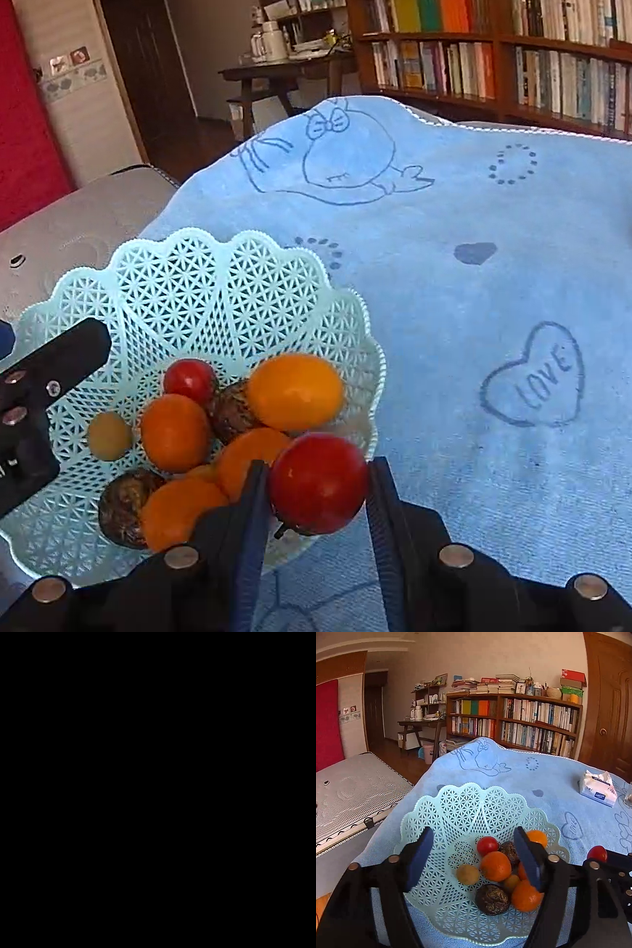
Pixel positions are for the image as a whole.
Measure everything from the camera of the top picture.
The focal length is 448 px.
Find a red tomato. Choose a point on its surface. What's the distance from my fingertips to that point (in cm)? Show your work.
Where the fingertips would meet: at (322, 481), depth ≈ 12.9 cm
Red tomato: at (318, 482), depth ≈ 10.7 cm
Ahead = object depth − fingertip depth = 10.7 − 12.9 = -2.2 cm
Right of the fingertips ≈ -0.1 cm
Down from the fingertips ≈ -0.6 cm
Straight-line distance = √(ahead² + right² + down²) = √((-2.2)² + (-0.1)² + (-0.6)²) = 2.3 cm
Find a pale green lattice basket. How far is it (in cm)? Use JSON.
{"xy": [191, 285], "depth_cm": 26.5}
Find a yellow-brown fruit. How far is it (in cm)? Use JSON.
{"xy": [110, 435], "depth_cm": 21.4}
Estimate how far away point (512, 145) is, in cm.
41.2
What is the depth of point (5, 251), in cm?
166.7
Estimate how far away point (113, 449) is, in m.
0.215
